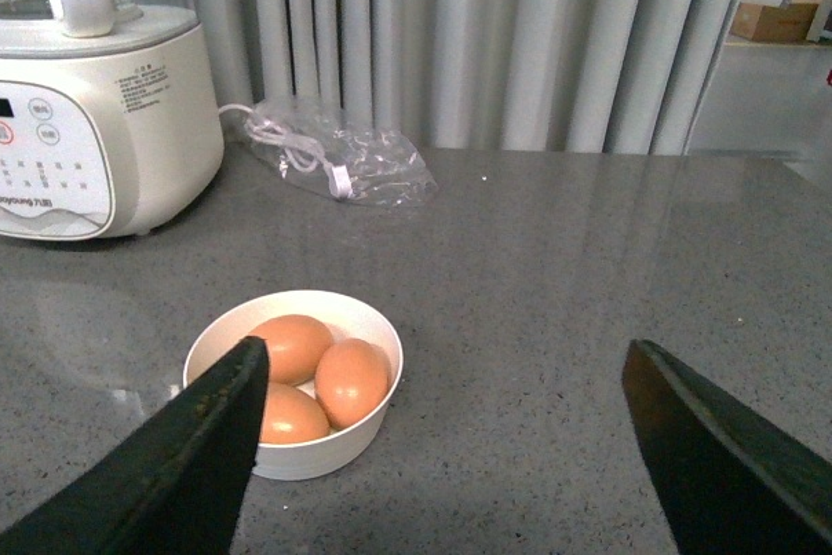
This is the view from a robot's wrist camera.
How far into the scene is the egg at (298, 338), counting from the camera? ~32.6 centimetres
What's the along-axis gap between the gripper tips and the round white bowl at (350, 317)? ~19.9 centimetres
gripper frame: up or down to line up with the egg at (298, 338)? Down
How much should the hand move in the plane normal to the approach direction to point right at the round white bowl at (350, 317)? Left 3.5 centimetres and down 15.3 centimetres
